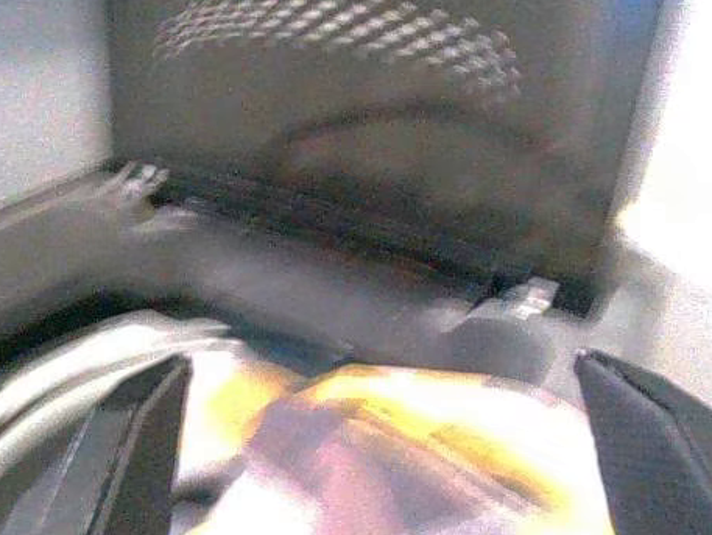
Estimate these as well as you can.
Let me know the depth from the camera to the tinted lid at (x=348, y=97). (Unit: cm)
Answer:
45.2
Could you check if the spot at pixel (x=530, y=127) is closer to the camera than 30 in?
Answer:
yes
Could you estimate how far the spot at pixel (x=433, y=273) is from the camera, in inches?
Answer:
17.3
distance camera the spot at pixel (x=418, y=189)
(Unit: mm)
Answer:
441
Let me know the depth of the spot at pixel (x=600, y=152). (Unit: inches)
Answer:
15.4
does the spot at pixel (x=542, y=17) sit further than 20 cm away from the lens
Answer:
yes
